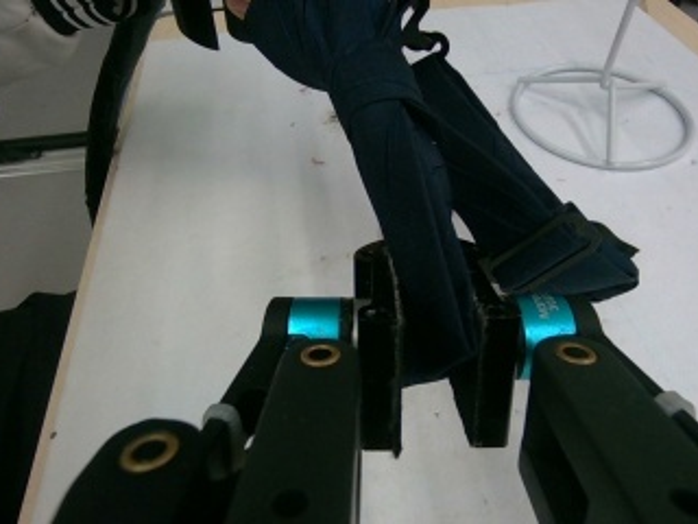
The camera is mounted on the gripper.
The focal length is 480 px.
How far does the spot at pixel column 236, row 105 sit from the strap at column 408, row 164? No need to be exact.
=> I get 35 cm.
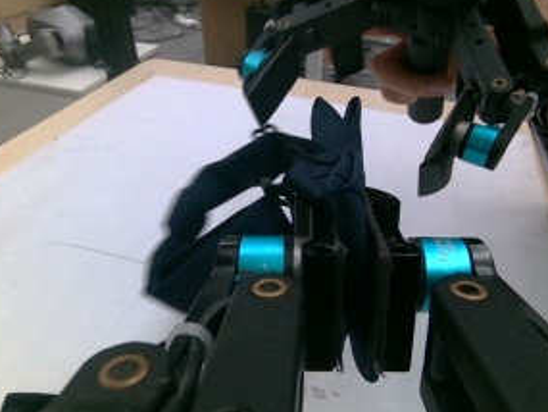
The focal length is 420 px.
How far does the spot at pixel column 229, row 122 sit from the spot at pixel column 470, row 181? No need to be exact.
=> I get 28 cm.
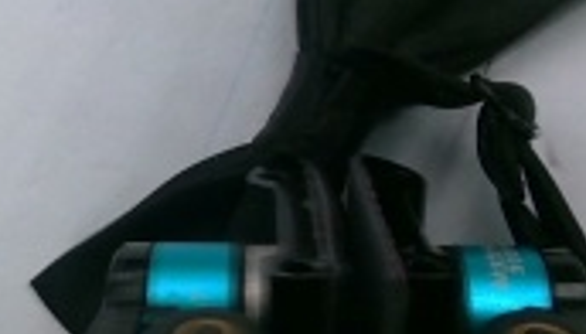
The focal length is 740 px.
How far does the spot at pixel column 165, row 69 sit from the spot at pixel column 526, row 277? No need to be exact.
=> I get 7 cm.
